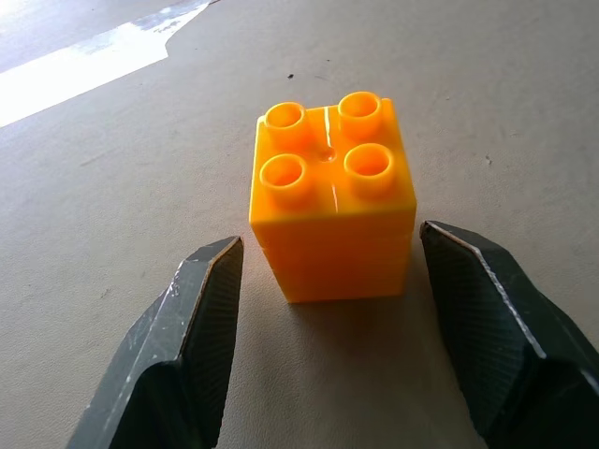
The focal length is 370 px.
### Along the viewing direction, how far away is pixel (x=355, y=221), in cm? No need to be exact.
8 centimetres

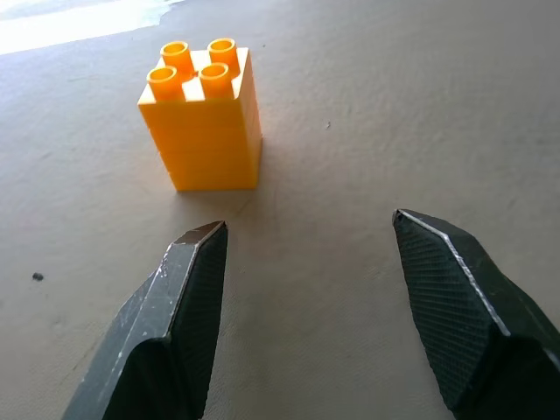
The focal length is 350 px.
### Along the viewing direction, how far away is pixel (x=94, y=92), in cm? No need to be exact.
20 centimetres

